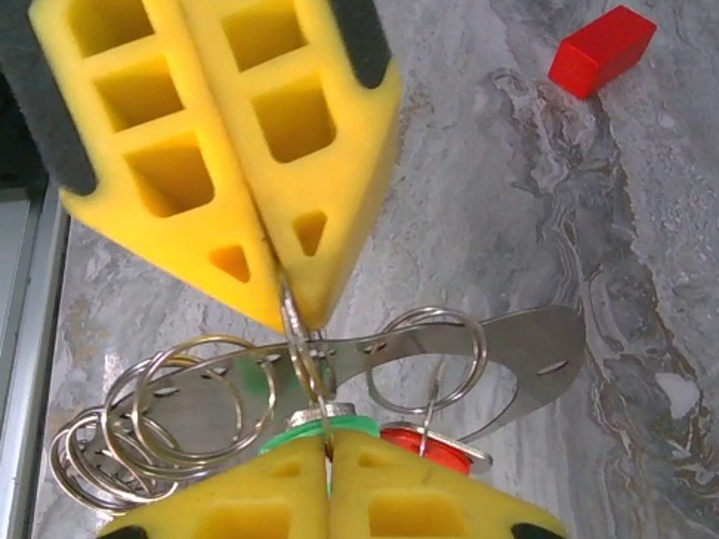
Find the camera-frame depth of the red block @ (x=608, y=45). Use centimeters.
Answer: 35.3 cm from the camera.
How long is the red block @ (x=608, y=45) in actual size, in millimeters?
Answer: It's about 67 mm long.
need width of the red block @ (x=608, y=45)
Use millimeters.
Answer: I'd say 37 mm.
